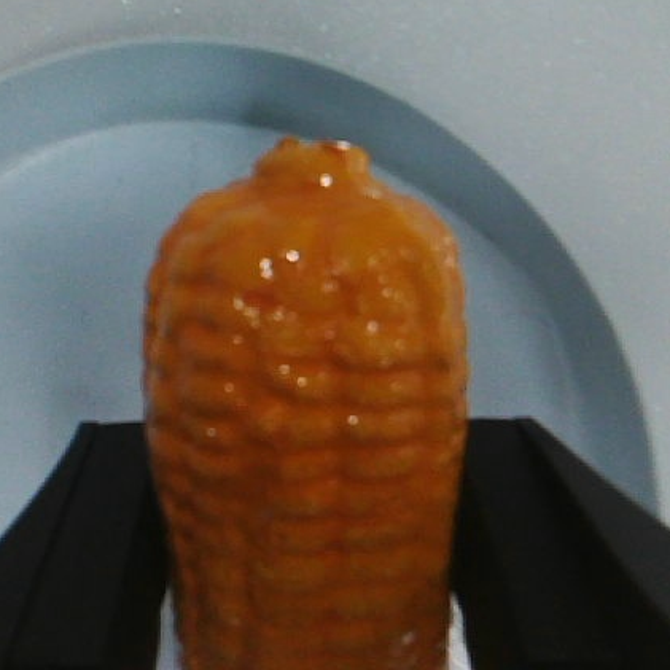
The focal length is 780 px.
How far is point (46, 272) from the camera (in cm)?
17.7
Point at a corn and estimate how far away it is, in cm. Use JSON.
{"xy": [307, 374], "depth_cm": 8.4}
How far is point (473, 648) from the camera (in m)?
0.092
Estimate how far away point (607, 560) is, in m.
0.079
